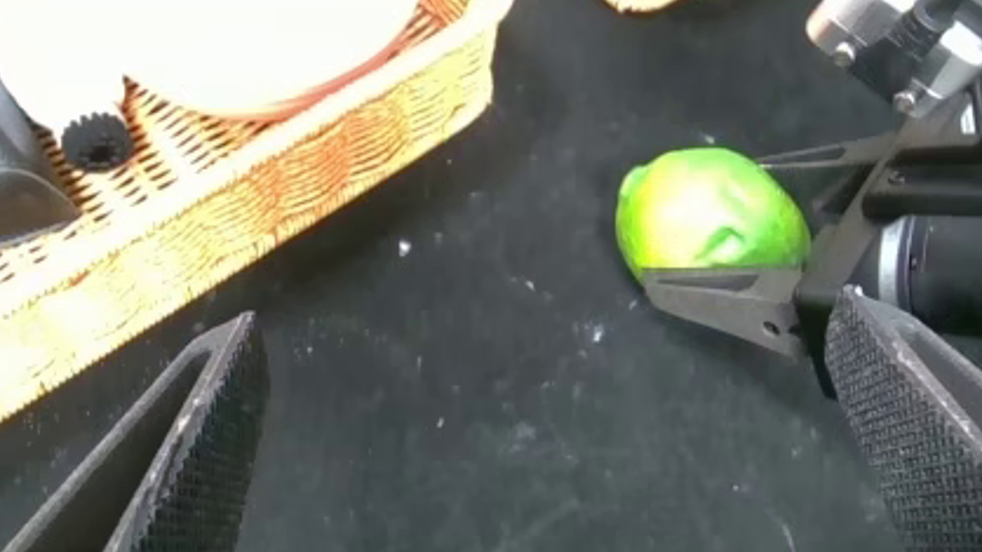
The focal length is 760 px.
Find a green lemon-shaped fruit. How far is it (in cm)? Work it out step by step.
Position in the image: (705, 214)
Opposite edges: (615, 215), (796, 204)
Span in pixels = sqrt((796 - 615)**2 + (215 - 204)**2) = 181 px
Actual span ~ 7.0 cm
Depth = focal length * actual span / span in pixels = 760 * 7.0 / 181 = 29.4 cm
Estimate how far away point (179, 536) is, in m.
0.086
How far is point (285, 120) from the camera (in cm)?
26.7
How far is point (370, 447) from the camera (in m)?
0.300
